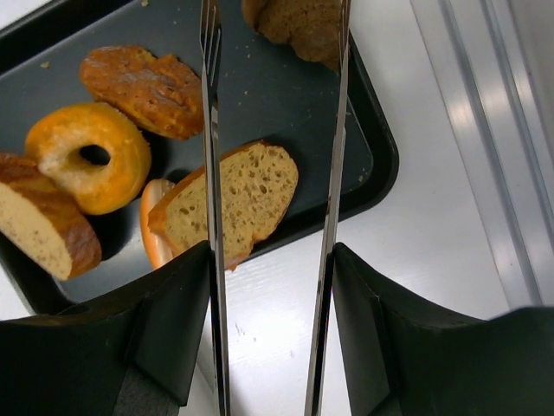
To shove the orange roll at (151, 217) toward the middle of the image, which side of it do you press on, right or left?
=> left
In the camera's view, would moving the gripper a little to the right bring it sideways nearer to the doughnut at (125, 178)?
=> no
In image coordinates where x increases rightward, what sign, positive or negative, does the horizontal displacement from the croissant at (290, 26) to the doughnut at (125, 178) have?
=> negative
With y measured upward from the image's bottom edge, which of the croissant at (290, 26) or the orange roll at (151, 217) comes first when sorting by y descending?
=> the croissant
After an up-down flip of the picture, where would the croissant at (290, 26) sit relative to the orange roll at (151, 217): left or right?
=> right
